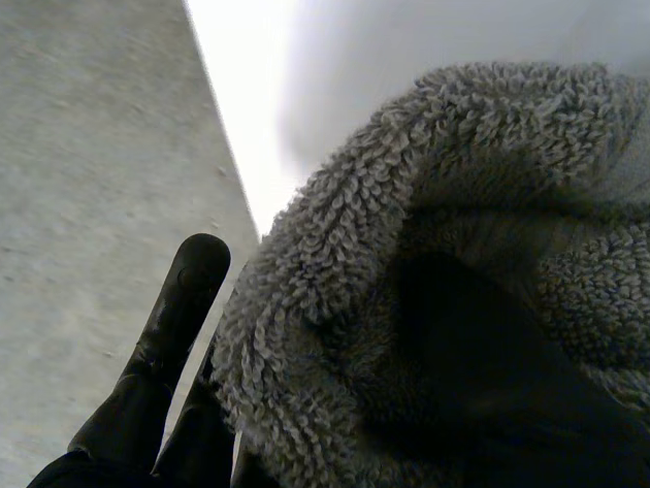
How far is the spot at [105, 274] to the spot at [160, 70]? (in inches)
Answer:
12.9 inches.
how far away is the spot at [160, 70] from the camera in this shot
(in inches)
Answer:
24.5 inches.
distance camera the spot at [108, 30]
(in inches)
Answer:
25.5 inches.
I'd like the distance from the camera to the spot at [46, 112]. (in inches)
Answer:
23.0 inches.
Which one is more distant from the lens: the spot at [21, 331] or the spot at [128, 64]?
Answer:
The spot at [128, 64].
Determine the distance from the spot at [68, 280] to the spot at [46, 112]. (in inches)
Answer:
10.4 inches.
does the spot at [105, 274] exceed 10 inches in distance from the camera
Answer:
Yep.
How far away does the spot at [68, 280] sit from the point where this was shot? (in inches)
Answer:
19.5 inches.
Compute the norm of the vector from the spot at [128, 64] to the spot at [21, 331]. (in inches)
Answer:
16.2 inches.
